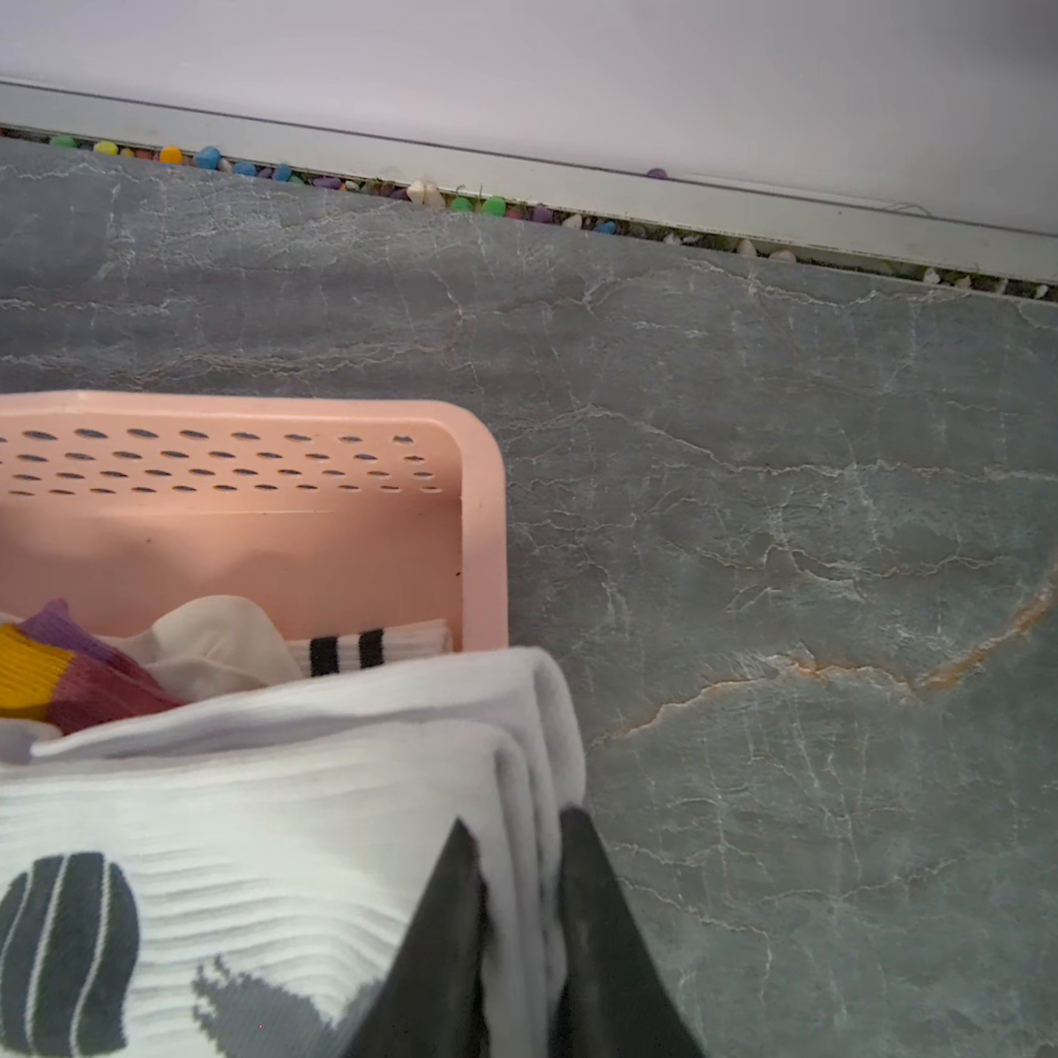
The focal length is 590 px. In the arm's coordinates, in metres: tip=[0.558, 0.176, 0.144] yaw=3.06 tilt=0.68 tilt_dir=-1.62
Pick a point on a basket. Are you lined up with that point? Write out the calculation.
Basket: at (123, 413)
Where the gripper would land if lowered vertically: (517, 852)
Offset right in the picture ≈ -0.107 m
Offset up in the picture ≈ 0.087 m
Picture right, in the arm's axes = (cos(yaw), sin(yaw)) = (cos(3.06), sin(3.06)) = (-0.997, 0.082)
Picture up, in the arm's axes = (-sin(yaw), cos(yaw)) = (-0.082, -0.997)
Move = offset right × picture right + offset up × picture up = -0.107 × (-0.997, 0.082) + 0.087 × (-0.082, -0.997) = (0.100, -0.096) m
Target = tip + move = (0.558, 0.176) + (0.100, -0.096) = (0.658, 0.080) m
Distance to move = √(0.100² + (-0.096)²) = 0.139 m
Lined up (within 0.02 m)? 0.139 ≥ 0.02, so no
